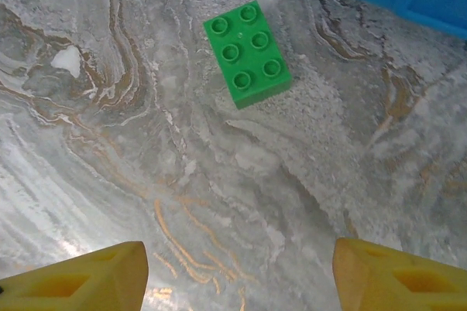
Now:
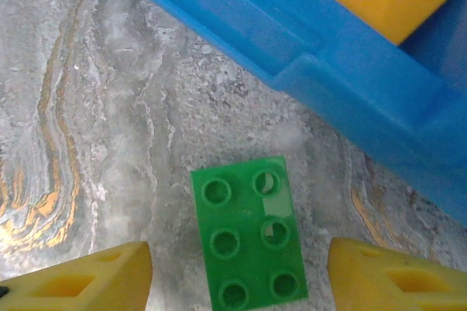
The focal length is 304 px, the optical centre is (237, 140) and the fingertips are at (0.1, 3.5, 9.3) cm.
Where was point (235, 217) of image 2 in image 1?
[233, 38]
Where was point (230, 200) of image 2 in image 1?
[228, 30]
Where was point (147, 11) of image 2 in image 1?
out of view
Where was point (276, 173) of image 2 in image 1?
[253, 7]
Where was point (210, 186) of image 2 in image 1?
[214, 22]
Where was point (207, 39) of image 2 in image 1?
out of view
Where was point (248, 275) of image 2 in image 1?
[248, 67]
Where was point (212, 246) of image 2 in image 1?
[223, 56]
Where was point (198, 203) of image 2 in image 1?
[210, 35]
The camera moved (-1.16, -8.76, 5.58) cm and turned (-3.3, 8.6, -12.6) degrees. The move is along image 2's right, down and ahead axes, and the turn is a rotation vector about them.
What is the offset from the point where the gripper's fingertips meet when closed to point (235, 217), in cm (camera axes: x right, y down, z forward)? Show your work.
Same point in image 1: (233, 38)
Lens distortion: small
With the camera's turn undone = (233, 38) rotated by (3.3, -8.6, 12.6) degrees = (212, 14)
Disparity in y = 14 − 217 = -203 px
Pixels from centre = 14 − 140 = -126 px
Depth = (focal length × move down − pixels from centre × move ahead) ÷ disparity = (304 × (-8.76) − (-126) × 5.58) ÷ (-203) = (-2663.04 − (-703.08)) ÷ (-203) = -1959.96 ÷ (-203) = 9.7 cm
Right of the camera = (x − centre x) × depth ÷ focal length = (235 − 237) × 9.7 ÷ 304 = -0.1 cm
Down from the camera = (y − centre y) × depth ÷ focal length = (217 − 140) × 9.7 ÷ 304 = 2.5 cm
Offset = (right, down, depth) − fingertips = (-0.1, 2.5, 9.7) − (0.1, 3.5, 9.3) = (-0.2, -1.0, 0.4) cm
Between the fingers? maybe
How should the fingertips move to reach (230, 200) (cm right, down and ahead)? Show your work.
Same point in image 1: (228, 30)
Lens distortion: small
With the camera's turn undone = (228, 30) rotated by (3.3, -8.6, 12.6) degrees = (209, 4)
Disparity in y = 4 − 200 = -196 px
Pixels from centre = 4 − 140 = -136 px
Depth = (focal length × move down − pixels from centre × move ahead) ÷ disparity = (304 × (-8.76) − (-136) × 5.58) ÷ (-196) = (-2663.04 − (-758.88)) ÷ (-196) = -1904.16 ÷ (-196) = 9.7 cm
Right of the camera = (x − centre x) × depth ÷ focal length = (230 − 237) × 9.7 ÷ 304 = -0.2 cm
Down from the camera = (y − centre y) × depth ÷ focal length = (200 − 140) × 9.7 ÷ 304 = 1.9 cm
Offset = (right, down, depth) − fingertips = (-0.2, 1.9, 9.7) − (0.1, 3.5, 9.3) = (-0.3, -1.6, 0.4) cm
Between the fingers? maybe
